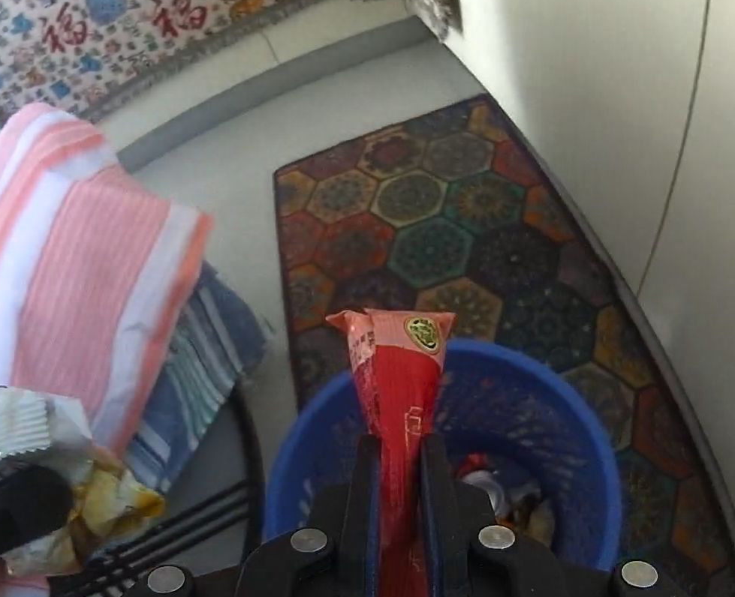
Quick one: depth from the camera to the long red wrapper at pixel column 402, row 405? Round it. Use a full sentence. Seen from the camera, the long red wrapper at pixel column 402, row 405 lies at a depth of 12 centimetres.
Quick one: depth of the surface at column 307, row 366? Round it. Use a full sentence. Seen from the camera, the surface at column 307, row 366 lies at a depth of 64 centimetres.
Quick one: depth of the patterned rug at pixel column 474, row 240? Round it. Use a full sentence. Seen from the camera, the patterned rug at pixel column 474, row 240 lies at a depth of 68 centimetres.
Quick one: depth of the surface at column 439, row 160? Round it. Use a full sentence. Seen from the camera, the surface at column 439, row 160 lies at a depth of 78 centimetres.
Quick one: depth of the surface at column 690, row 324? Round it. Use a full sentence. Seen from the camera, the surface at column 690, row 324 lies at a depth of 35 centimetres.
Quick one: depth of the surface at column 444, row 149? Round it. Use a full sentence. Seen from the camera, the surface at column 444, row 149 lies at a depth of 80 centimetres.
